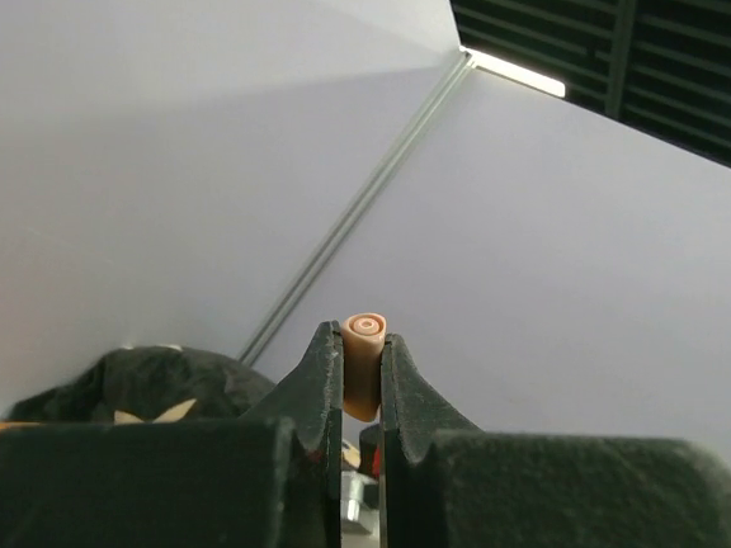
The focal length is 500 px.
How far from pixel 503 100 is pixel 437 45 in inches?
6.72

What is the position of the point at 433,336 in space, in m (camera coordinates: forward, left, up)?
(0.899, -0.123, -0.114)

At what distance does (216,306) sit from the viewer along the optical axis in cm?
87.3

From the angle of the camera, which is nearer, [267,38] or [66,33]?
[66,33]

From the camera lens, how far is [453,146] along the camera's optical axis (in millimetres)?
1000

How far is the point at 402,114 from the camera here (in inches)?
39.63

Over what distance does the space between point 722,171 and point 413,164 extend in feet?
1.767

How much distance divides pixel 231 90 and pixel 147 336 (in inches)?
15.76

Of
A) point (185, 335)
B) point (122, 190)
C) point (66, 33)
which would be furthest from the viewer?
point (185, 335)

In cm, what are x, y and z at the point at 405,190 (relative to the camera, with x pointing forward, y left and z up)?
(100.8, -8.1, 16.8)

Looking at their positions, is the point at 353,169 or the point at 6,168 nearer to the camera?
the point at 6,168

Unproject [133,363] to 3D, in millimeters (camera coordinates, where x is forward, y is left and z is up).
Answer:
(712, 335, -129)

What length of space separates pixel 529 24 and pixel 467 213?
2.209 metres

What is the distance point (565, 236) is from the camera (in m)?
0.869

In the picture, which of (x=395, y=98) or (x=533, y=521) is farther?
(x=395, y=98)

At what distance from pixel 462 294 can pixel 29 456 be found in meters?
0.893

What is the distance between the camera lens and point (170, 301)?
0.783 m

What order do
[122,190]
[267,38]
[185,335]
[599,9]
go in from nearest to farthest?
[122,190], [267,38], [185,335], [599,9]

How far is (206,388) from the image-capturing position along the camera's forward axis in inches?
26.71

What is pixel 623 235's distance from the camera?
2.737 feet

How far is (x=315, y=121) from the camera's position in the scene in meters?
0.823

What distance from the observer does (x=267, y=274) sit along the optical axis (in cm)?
93.7

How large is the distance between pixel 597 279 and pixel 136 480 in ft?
2.929
